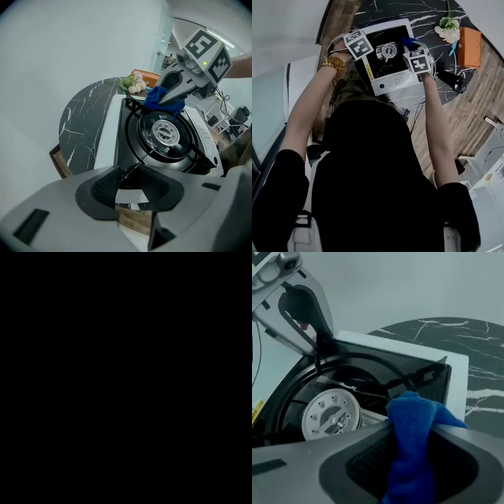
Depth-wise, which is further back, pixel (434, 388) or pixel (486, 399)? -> pixel (486, 399)
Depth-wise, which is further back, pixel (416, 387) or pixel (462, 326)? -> pixel (462, 326)
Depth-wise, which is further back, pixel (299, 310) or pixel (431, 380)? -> pixel (299, 310)
